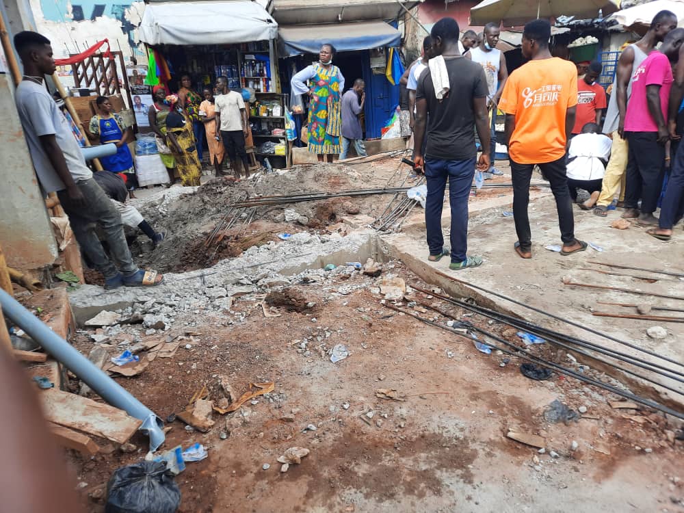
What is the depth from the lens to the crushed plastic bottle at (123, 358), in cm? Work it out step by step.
Edge pixels: (111, 362), (137, 355)
Actual span across the view ~ 19.9 cm
Span in pixels = sqrt((137 - 111)**2 + (362 - 355)**2) = 27 px
Focal length ~ 460 px
Distance = focal length * actual span / span in pixels = 460 * 19.9 / 27 = 339.0 cm
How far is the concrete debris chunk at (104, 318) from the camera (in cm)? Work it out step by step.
Edge pixels: (86, 320), (119, 320)
Actual span across the view ~ 28.3 cm
Span in pixels = 119 - 86 = 33 px
Distance = focal length * actual span / span in pixels = 460 * 28.3 / 33 = 394.5 cm
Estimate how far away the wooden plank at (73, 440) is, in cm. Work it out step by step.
Edge pixels: (50, 427), (99, 447)
Actual span across the view ~ 25.8 cm
Span in pixels = sqrt((99 - 50)**2 + (447 - 427)**2) = 53 px
Distance = focal length * actual span / span in pixels = 460 * 25.8 / 53 = 223.9 cm
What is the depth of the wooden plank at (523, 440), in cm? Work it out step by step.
Edge pixels: (506, 433), (546, 444)
Actual span across the view ~ 22.5 cm
Span in pixels = sqrt((546 - 506)**2 + (444 - 433)**2) = 41 px
Distance = focal length * actual span / span in pixels = 460 * 22.5 / 41 = 252.4 cm
